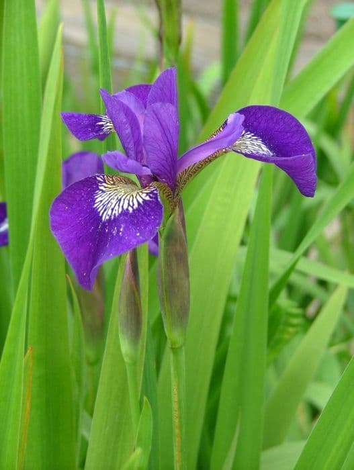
**How wide does the bud sheath located at column 173, row 279 measure in mm?**
10 mm

**Which would need a longer box to fit in, the bud sheath located at column 173, row 279 or the purple iris flower located at column 159, row 168?**
the purple iris flower

**Estimate depth: the green leaf located at column 248, row 348. Give it in mm.**
426 mm

